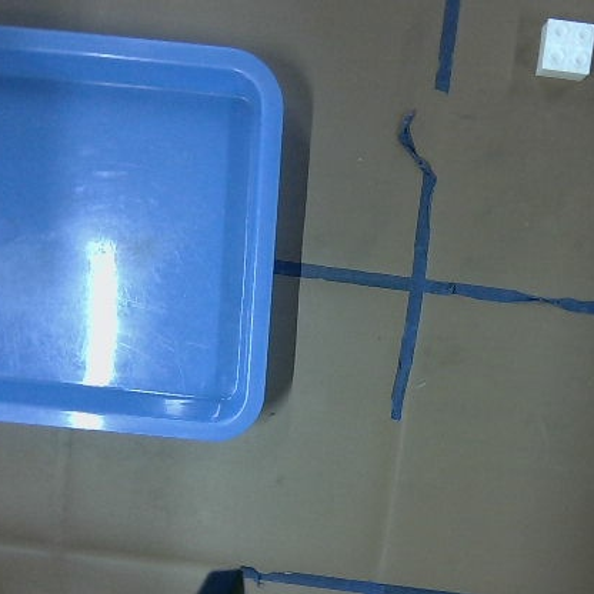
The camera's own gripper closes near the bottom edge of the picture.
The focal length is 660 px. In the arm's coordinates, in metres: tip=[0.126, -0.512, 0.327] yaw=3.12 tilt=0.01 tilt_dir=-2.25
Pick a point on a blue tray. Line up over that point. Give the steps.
Blue tray: at (107, 167)
Going straight down, the gripper lands at: (408, 375)
Offset right in the image ≈ -0.208 m
Offset up in the image ≈ 0.154 m
Image right, in the arm's axes = (cos(yaw), sin(yaw)) = (cos(3.12), sin(3.12)) = (-1.000, 0.022)
Image up, in the arm's axes = (-sin(yaw), cos(yaw)) = (-0.022, -1.000)
Move = offset right * image right + offset up * image up = -0.208 * (-1.000, 0.022) + 0.154 * (-0.022, -1.000) = (0.205, -0.159) m
Target = tip + move = (0.126, -0.512) + (0.205, -0.159) = (0.331, -0.671) m
Length of the move = sqrt(0.205^2 + (-0.159)^2) = 0.259 m
Already lined up (within 0.02 m)? 0.259 >= 0.02, so no
